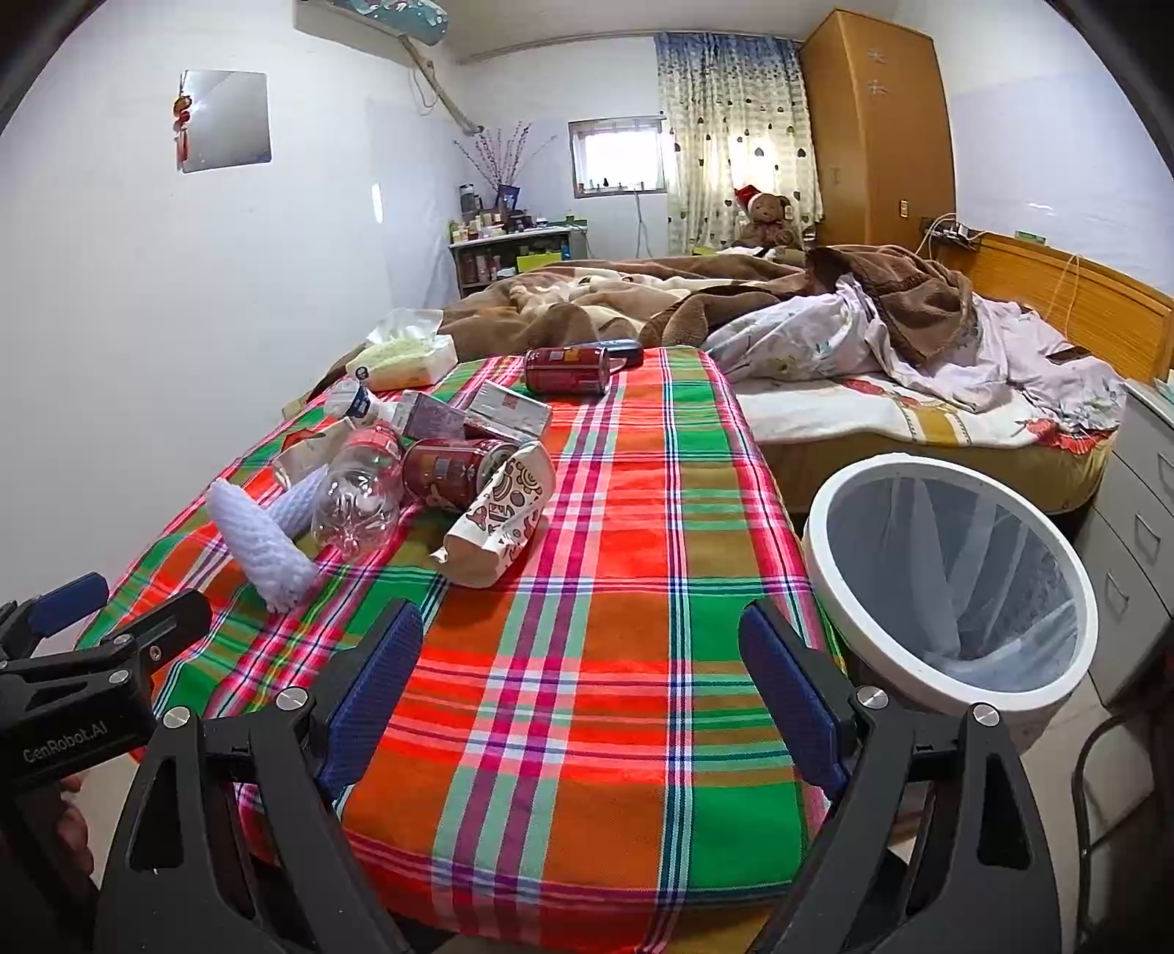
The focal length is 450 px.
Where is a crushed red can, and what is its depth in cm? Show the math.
Position in the image: (580, 369)
Edges: (574, 346), (574, 393)
Size in pixels = 393 - 346 = 47 px
True size ≈ 5.0 cm
Distance from the camera = focal length × true size / size in pixels = 450 × 5.0 / 47 = 47.9 cm
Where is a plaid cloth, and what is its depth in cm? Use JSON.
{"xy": [580, 776], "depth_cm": 15.2}
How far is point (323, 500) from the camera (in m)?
0.266
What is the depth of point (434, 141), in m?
1.877
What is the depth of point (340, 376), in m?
0.733
